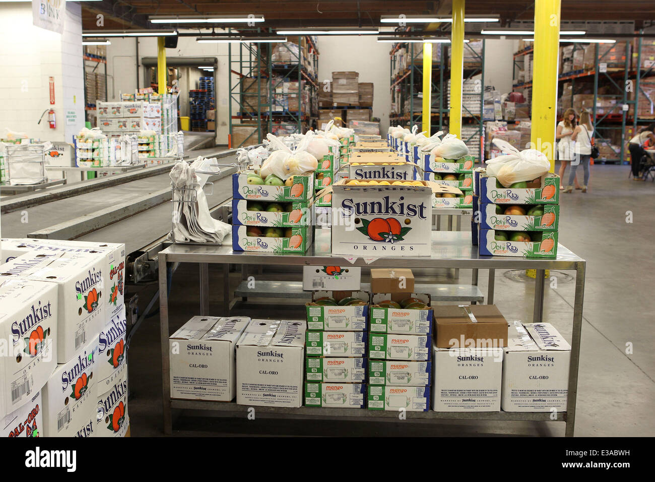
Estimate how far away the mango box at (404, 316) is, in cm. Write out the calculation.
Edges: (369, 314), (432, 314)
Actual size ≈ 28.3 cm
Size in the image = 432 - 369 = 63 px
Focal length ≈ 610 px
Depth = focal length * actual size / size in the image = 610 * 28.3 / 63 = 274.0 cm
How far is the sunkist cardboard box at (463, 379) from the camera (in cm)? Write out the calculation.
Edges: (432, 379), (502, 379)
Actual size ≈ 31.5 cm
Size in the image = 502 - 432 = 70 px
Depth = focal length * actual size / size in the image = 610 * 31.5 / 70 = 274.5 cm
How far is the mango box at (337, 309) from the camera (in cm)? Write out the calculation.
Edges: (306, 310), (368, 311)
Actual size ≈ 28.5 cm
Size in the image = sqrt((368 - 306)^2 + (311 - 310)^2) = 62 px
Depth = focal length * actual size / size in the image = 610 * 28.5 / 62 = 280.4 cm
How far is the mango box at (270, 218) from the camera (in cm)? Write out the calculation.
Edges: (232, 212), (311, 215)
Actual size ≈ 35.1 cm
Size in the image = sqrt((311 - 232)^2 + (215 - 212)^2) = 79 px
Depth = focal length * actual size / size in the image = 610 * 35.1 / 79 = 271.0 cm
